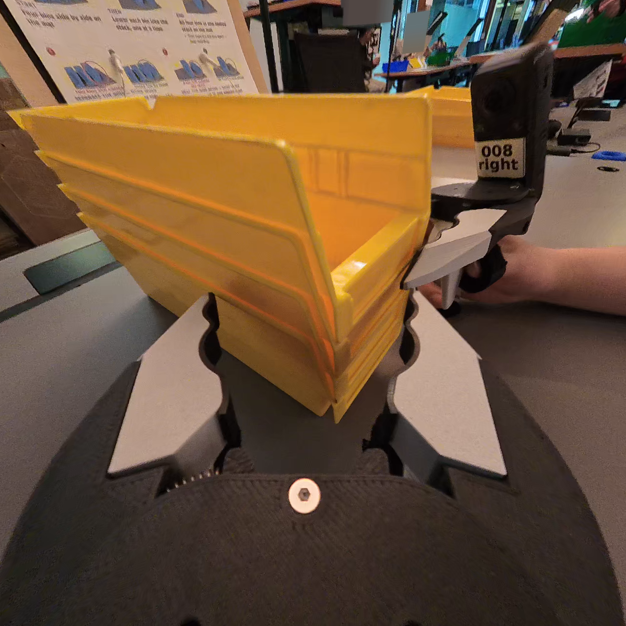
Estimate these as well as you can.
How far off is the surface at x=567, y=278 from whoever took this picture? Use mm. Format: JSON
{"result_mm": 234}
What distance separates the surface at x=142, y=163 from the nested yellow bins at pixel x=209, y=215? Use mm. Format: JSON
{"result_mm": 45}
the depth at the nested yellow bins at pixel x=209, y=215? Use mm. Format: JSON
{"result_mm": 111}
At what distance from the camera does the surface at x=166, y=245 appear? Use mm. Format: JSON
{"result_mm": 159}
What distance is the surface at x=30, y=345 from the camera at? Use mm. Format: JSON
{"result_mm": 273}
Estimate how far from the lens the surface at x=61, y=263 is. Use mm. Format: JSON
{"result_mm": 395}
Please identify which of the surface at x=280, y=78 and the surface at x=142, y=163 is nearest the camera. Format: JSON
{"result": "surface at x=142, y=163"}
